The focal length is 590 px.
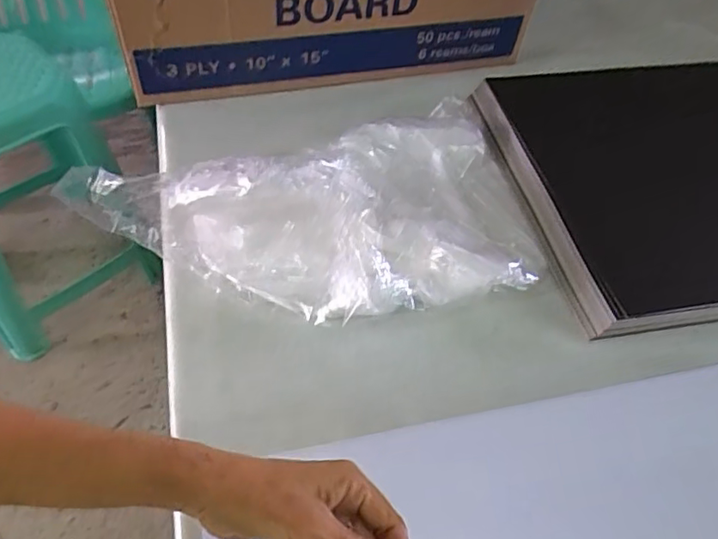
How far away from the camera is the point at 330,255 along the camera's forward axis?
600mm

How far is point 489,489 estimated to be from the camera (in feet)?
1.67

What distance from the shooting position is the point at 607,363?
0.58m

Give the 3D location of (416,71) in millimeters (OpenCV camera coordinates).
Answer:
(79, -274, 818)

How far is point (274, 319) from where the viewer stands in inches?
21.88

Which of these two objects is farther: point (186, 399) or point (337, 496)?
point (186, 399)

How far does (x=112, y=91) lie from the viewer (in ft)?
5.30

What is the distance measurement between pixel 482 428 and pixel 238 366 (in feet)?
0.73

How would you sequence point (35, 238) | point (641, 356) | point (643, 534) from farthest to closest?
point (35, 238) > point (641, 356) > point (643, 534)

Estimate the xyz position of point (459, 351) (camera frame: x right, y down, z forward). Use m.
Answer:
(0.096, 0.079, 0.570)

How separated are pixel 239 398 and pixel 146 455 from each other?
0.667ft

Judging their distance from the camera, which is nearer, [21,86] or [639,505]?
[639,505]

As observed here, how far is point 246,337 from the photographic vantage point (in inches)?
21.62

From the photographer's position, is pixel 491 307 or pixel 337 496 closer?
pixel 337 496

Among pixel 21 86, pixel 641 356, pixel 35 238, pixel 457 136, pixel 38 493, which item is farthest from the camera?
pixel 35 238

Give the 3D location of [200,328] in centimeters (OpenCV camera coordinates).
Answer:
(-14.8, 5.5, 55.1)

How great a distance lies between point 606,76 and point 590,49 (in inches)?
4.88

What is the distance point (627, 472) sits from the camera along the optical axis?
0.51 metres

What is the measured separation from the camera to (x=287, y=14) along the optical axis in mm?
687

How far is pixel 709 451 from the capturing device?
50.5 cm

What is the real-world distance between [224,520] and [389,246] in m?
0.33

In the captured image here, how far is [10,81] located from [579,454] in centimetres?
127.8

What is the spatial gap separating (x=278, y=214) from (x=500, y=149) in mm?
304
